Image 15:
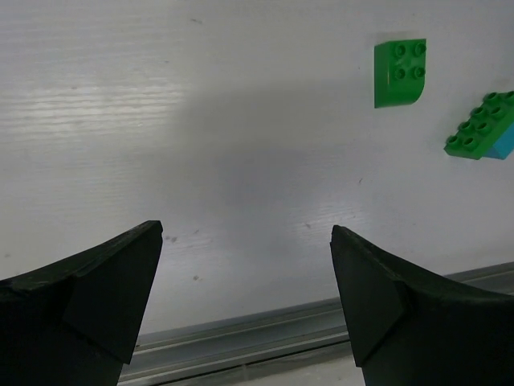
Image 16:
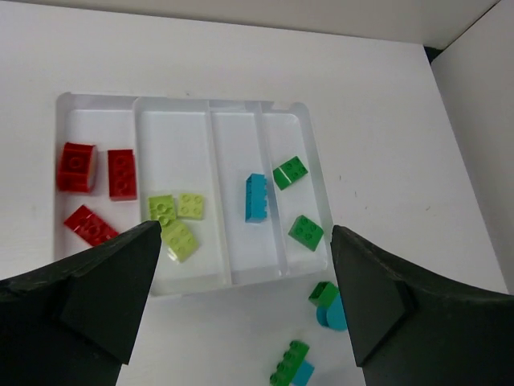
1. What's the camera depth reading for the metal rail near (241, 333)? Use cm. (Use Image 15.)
29.4 cm
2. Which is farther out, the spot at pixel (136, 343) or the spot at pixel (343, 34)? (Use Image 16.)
The spot at pixel (343, 34)
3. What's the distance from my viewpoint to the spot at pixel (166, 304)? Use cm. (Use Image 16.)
39.3 cm
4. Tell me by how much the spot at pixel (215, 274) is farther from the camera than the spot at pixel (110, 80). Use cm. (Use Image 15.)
5.1 cm
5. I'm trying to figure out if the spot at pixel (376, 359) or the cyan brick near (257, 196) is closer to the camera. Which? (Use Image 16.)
The spot at pixel (376, 359)
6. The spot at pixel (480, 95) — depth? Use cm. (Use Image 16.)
62.8 cm
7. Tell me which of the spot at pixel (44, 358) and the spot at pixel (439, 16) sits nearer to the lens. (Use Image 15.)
The spot at pixel (44, 358)
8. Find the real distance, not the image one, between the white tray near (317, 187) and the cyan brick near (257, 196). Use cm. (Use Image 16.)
11.2 cm
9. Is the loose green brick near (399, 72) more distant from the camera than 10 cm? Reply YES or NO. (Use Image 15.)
YES
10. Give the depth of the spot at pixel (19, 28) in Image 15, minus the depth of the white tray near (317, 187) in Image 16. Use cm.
-29.7 cm
